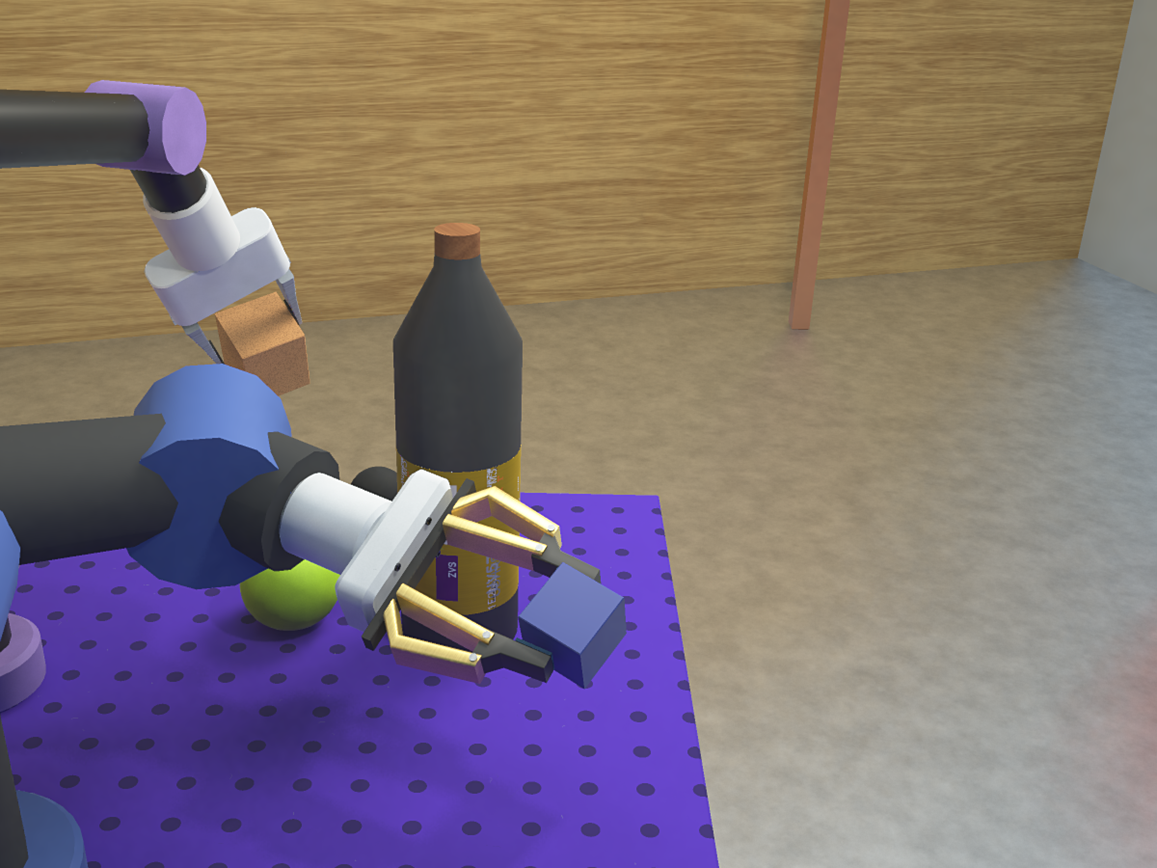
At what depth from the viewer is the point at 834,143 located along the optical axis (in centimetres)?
390.8

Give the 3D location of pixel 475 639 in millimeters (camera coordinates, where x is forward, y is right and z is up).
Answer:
(685, -56, -113)

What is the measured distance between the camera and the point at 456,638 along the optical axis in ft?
2.300

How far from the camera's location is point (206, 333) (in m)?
3.487

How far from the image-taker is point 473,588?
2.908 feet

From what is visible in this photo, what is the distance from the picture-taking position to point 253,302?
120.6 centimetres

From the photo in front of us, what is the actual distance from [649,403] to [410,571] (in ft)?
8.102

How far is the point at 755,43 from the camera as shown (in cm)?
368.0

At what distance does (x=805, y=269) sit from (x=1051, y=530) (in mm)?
1216

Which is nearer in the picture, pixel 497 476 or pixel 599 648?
pixel 599 648

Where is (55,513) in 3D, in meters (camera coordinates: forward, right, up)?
(0.668, -0.280, -0.043)

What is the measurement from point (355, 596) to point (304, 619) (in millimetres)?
239

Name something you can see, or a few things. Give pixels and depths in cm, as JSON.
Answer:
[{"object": "cube", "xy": [575, 623], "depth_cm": 67.3}, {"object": "bottle", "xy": [461, 420], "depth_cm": 82.7}]

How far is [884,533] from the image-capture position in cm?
261.2

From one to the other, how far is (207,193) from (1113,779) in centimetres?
164.0

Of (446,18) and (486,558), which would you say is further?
(446,18)

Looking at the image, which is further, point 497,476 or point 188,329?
point 188,329

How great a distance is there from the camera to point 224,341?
1206 millimetres
